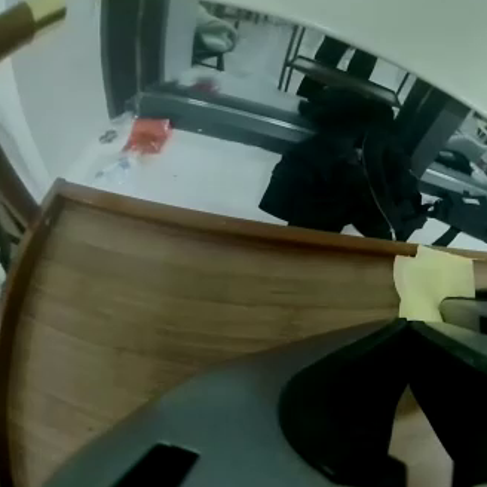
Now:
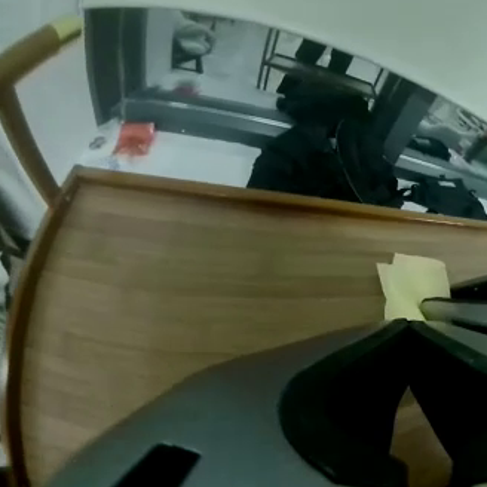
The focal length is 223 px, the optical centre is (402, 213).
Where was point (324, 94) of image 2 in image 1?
[351, 101]
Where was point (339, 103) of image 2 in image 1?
[365, 111]
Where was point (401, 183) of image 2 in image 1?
[425, 198]
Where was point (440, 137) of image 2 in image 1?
[462, 150]
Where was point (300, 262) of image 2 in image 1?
[337, 315]
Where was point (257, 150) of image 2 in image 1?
[277, 156]
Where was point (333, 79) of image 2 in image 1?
[357, 85]
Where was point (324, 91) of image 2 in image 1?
[350, 98]
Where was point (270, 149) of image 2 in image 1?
[292, 156]
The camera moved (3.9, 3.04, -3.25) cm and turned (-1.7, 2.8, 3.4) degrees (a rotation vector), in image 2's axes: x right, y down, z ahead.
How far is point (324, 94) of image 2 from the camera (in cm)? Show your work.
Same point in image 1: (351, 101)
Lens distortion: too large to triangulate
Depth by eye ≈ 68.8 cm
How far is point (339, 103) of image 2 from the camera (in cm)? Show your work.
Same point in image 1: (365, 111)
Lens distortion: too large to triangulate
Depth by eye ≈ 69.4 cm
